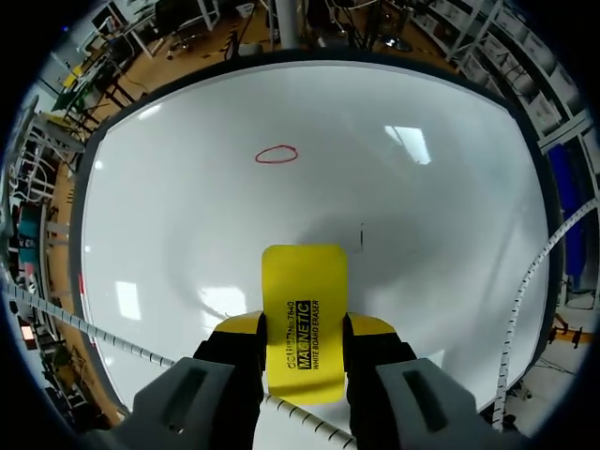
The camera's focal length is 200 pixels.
Q: What distance separates the surface at (220, 112) from the camera?
A: 19.0 centimeters
B: 50.8 centimeters
C: 31.0 centimeters
A: A
Q: What distance separates the surface at (463, 311) from the camera?
A: 15.1 centimeters
B: 6.9 centimeters
C: 22.3 centimeters
D: 10.2 centimeters
A: A
Q: What distance separates the surface at (161, 235) from the camera?
A: 5.6 centimeters
B: 30.3 centimeters
C: 17.3 centimeters
D: 9.8 centimeters
A: C
Q: What distance separates the surface at (302, 95) from the camera?
A: 27.9 centimeters
B: 18.8 centimeters
A: B
Q: What distance separates the surface at (312, 71) from the camera?
A: 19.4 centimeters
B: 13.1 centimeters
A: A
Q: What distance separates the surface at (409, 177) from the camera?
A: 25.2 centimeters
B: 8.0 centimeters
C: 11.8 centimeters
D: 17.2 centimeters
A: D
